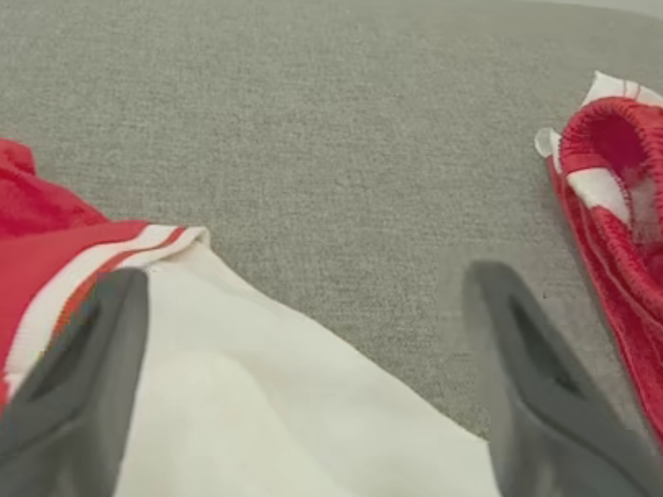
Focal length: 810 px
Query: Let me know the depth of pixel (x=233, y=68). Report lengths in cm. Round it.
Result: ~31 centimeters.
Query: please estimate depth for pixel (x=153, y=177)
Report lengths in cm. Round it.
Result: ~25 centimeters.
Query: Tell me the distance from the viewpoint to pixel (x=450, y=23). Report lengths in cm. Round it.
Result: ~39 centimeters.
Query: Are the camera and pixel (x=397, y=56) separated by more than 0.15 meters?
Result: Yes.
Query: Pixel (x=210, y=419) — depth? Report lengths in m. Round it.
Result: ~0.17 meters.
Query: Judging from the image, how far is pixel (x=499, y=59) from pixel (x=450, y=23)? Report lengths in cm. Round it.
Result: ~4 centimeters.
